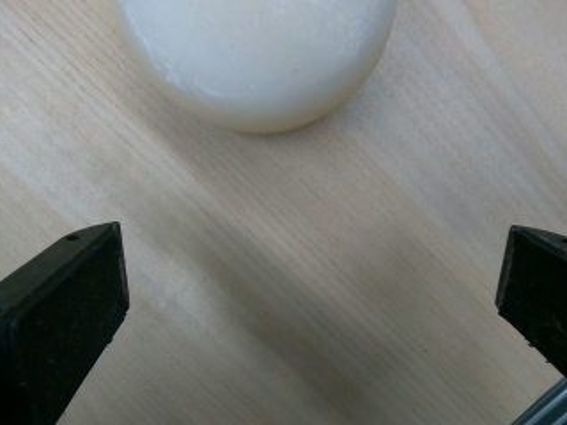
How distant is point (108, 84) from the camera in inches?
4.61

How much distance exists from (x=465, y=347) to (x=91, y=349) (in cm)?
11.5

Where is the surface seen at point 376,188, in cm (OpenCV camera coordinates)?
(2.9, -0.8, 12.3)

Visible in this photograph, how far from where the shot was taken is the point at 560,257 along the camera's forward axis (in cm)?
7.1

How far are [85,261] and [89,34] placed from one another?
0.08 m

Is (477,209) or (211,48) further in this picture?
(477,209)

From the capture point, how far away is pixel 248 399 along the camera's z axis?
13.1 centimetres

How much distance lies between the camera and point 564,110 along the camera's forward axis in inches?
4.74

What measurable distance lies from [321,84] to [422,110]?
0.05 meters

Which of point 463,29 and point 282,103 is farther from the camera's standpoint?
point 463,29

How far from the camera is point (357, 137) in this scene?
0.12 meters

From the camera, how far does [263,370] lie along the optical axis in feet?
0.43

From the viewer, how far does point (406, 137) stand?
121 mm

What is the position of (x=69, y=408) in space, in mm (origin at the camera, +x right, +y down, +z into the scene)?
(-73, 67, 130)

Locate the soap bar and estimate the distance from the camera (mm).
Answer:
(257, 54), 81 mm

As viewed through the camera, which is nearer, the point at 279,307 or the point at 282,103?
the point at 282,103

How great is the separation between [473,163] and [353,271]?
0.05 metres

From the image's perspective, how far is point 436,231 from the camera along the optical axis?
12.5 cm
